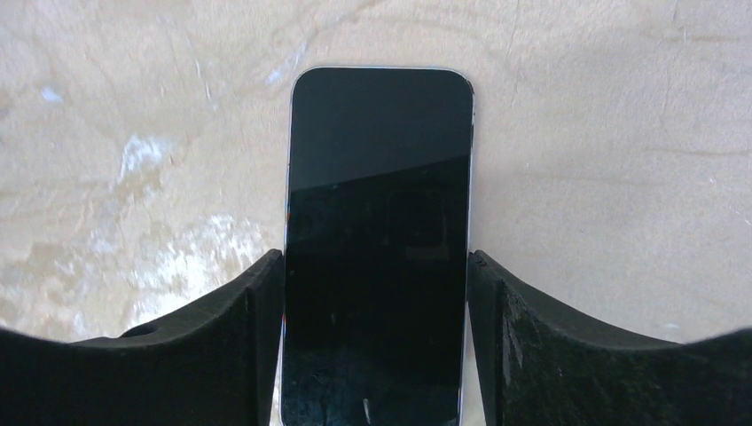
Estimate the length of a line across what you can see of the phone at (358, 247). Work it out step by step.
Physical size: about 7.1 cm
Edge pixels: (285, 245), (466, 250)
Apparent size = sqrt((466 - 285)^2 + (250 - 245)^2) = 181 px
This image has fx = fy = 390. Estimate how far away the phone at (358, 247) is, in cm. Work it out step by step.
Distance = focal length * physical size / apparent size = 390 * 7.1 / 181 = 15.3 cm
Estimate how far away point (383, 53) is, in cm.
15.3
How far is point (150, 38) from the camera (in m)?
0.157
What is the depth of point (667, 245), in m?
0.151
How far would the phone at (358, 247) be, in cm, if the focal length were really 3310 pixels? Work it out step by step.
Distance = focal length * physical size / apparent size = 3310 * 7.1 / 181 = 129.8 cm
